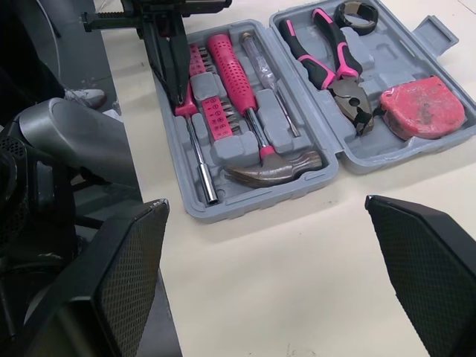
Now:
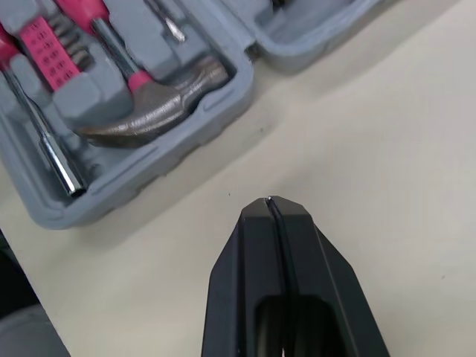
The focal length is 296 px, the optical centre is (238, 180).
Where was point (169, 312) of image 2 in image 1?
[246, 293]
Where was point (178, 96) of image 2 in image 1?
[290, 166]
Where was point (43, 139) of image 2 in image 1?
[200, 164]
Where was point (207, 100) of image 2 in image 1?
[307, 175]
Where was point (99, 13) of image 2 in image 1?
[252, 106]
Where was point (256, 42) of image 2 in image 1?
[343, 151]
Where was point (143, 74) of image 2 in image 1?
[271, 148]
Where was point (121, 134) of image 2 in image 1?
[252, 177]
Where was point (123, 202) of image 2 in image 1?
[235, 217]
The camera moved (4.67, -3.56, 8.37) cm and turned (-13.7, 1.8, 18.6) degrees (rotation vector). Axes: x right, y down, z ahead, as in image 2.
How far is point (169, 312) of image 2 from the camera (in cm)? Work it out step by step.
Same point in image 1: (246, 293)
Lens distortion: small
With the camera's turn undone = (246, 293) rotated by (13.7, -1.8, -18.6) degrees = (259, 212)
Shift in y = 212 − 312 = -100 px
Pixels from centre = 212 − 180 = 32 px
Depth = (focal length × move down − pixels from centre × move ahead) ÷ shift = (296 × (-3.56) − 32 × 8.37) ÷ (-100) = (-1053.76 − 267.84) ÷ (-100) = -1321.6 ÷ (-100) = 13.2 cm
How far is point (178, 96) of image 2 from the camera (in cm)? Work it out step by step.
Same point in image 1: (290, 166)
Lens distortion: small
With the camera's turn undone = (290, 166) rotated by (13.7, -1.8, -18.6) degrees = (264, 79)
Shift in x = 264 − 178 = 86 px
Pixels from centre = 264 − 238 = 26 px
Depth = (focal length × move right − pixels from centre × move ahead) ÷ shift = (296 × 4.67 − 26 × 8.37) ÷ 86 = (1382.32 − 217.62) ÷ 86 = 1164.7 ÷ 86 = 13.5 cm
